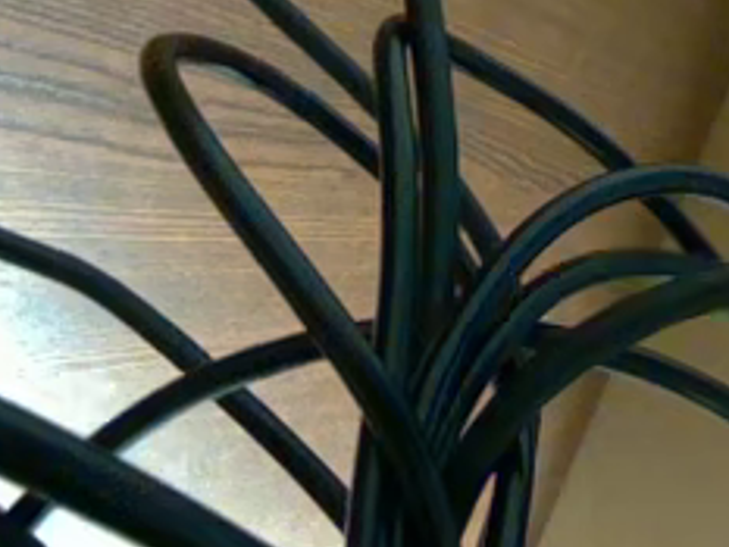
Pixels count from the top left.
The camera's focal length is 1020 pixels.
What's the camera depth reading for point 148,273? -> 34.0 centimetres.
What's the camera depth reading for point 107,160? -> 30.6 centimetres.
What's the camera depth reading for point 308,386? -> 44.8 centimetres.
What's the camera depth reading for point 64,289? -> 31.4 centimetres.
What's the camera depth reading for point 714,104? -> 76.3 centimetres.
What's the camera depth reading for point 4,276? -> 29.5 centimetres.
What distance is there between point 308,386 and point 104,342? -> 12.8 centimetres.
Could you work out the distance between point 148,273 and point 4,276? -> 5.4 centimetres.
